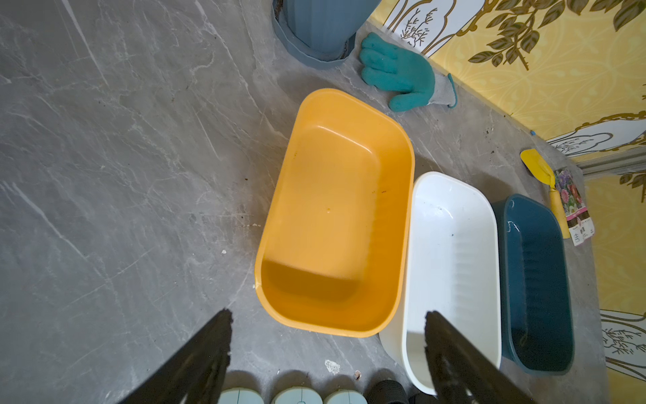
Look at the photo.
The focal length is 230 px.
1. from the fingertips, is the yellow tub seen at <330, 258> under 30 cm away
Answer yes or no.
Yes
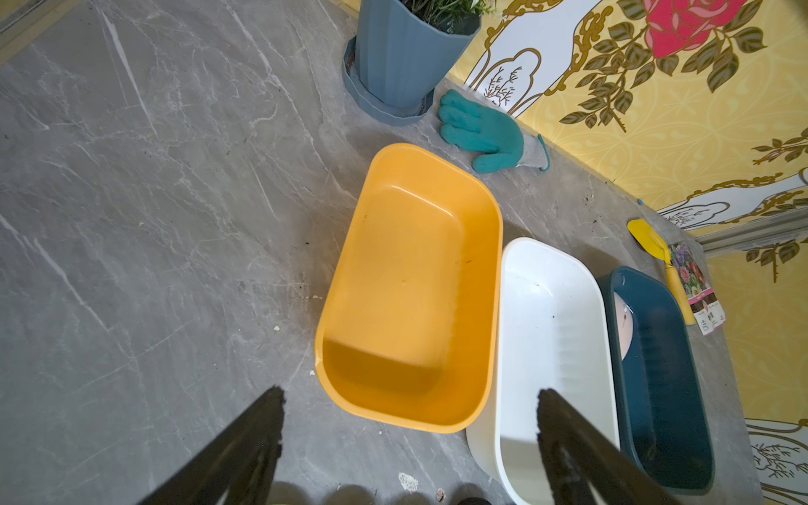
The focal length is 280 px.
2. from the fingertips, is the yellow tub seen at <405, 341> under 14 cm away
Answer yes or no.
No
